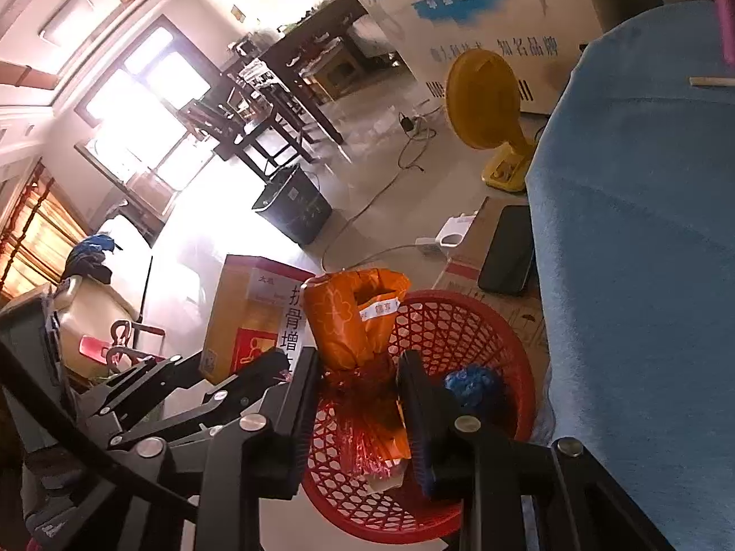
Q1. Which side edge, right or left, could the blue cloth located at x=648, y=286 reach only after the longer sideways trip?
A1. left

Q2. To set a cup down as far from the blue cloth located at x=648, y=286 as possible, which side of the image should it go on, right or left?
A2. left

